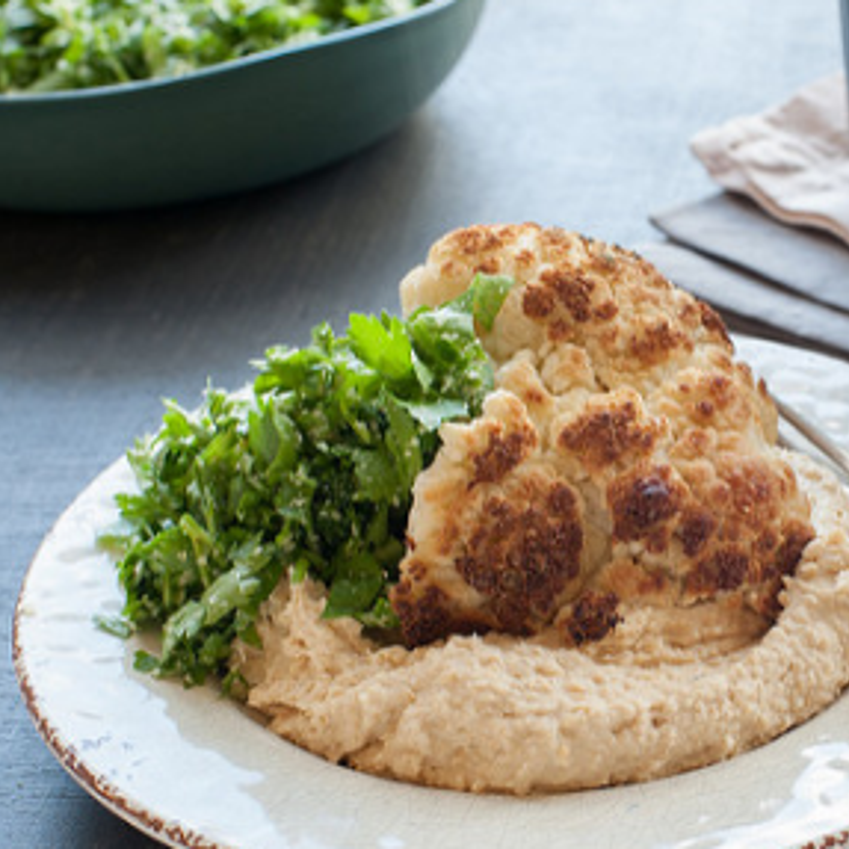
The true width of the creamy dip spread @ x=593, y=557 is 0.130 m.
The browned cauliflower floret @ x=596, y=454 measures 0.089 m across.
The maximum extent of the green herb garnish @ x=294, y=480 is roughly 0.121 m.
